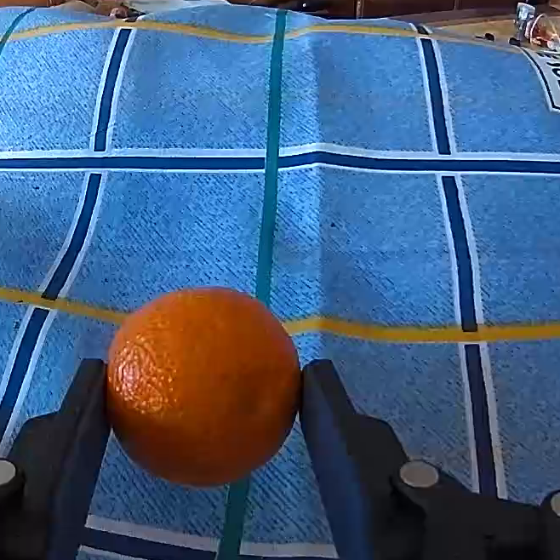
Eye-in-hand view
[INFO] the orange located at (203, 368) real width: 4.2 cm
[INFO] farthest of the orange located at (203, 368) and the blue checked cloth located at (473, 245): the blue checked cloth
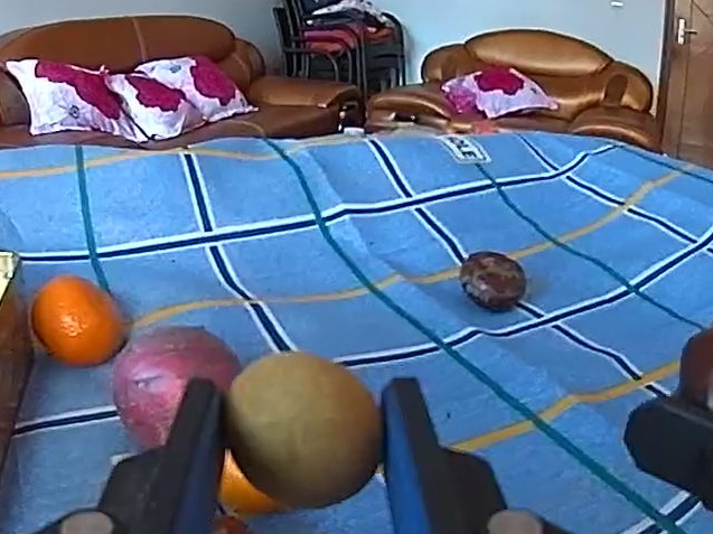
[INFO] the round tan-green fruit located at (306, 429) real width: 2.6 cm
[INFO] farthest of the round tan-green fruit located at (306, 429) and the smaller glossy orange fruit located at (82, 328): the smaller glossy orange fruit
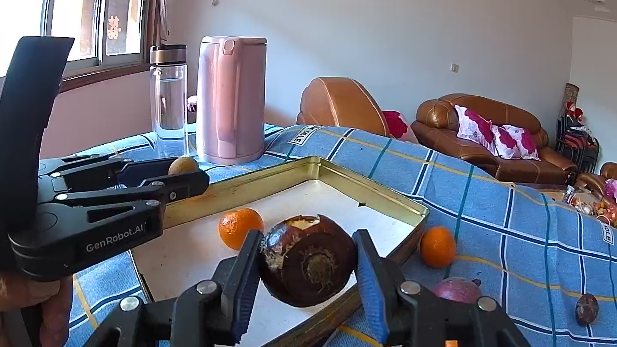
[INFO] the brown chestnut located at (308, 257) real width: 4.0 cm
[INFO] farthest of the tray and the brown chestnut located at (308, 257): the tray
